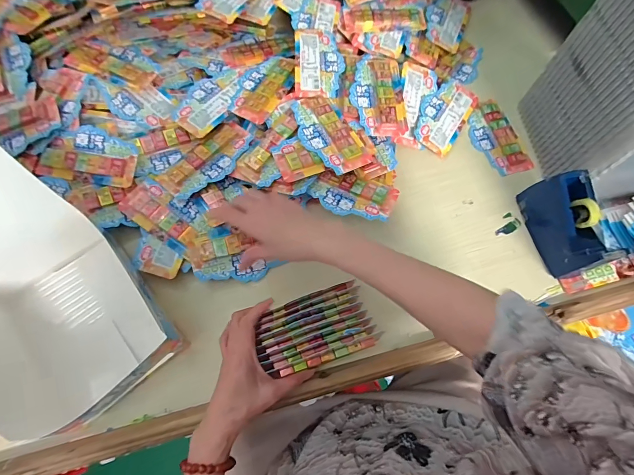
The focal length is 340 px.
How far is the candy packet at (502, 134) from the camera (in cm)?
57.5
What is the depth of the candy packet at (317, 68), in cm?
56.0
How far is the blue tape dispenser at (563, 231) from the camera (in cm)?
48.0
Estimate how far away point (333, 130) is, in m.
0.495
